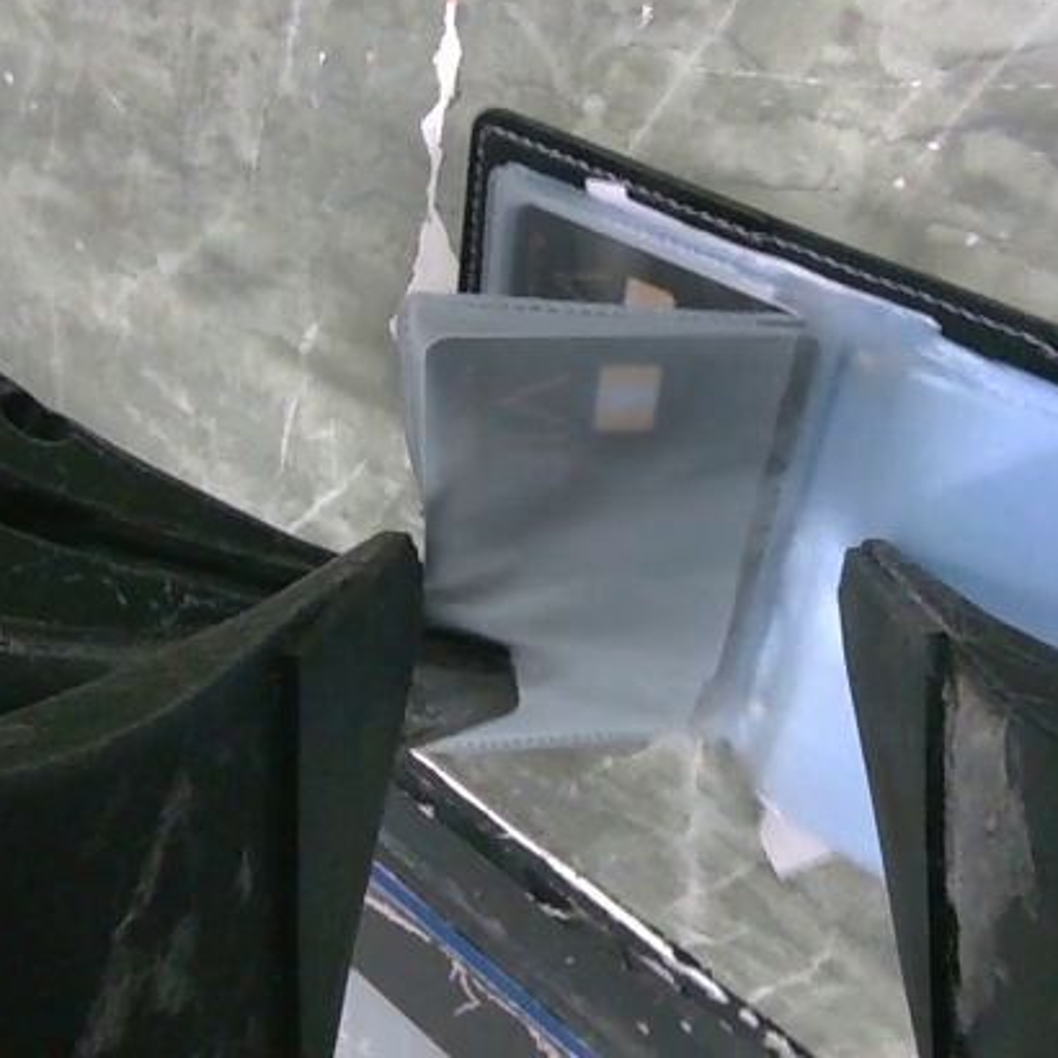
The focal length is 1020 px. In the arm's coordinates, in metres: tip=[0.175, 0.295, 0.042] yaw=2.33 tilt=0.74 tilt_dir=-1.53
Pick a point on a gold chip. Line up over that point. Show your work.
Gold chip: pixel (628, 393)
Where the gripper would land: (697, 512)
Error right in the image ≈ -0.003 m
Error up in the image ≈ 0.024 m
Image right, in the arm's axes = (cos(yaw), sin(yaw)) = (cos(2.33), sin(2.33)) = (-0.688, 0.725)
Image up, in the arm's axes = (-sin(yaw), cos(yaw)) = (-0.725, -0.688)
Move = error right · image right + error up · image up = -0.003 · (-0.688, 0.725) + 0.024 · (-0.725, -0.688) = (-0.015, -0.019) m
Target = tip + move = (0.175, 0.295) + (-0.015, -0.019) = (0.160, 0.276) m
Length of the move = √((-0.015)² + (-0.019)²) = 0.024 m
Lined up already (within 0.02 m)? 0.024 ≥ 0.02, so no
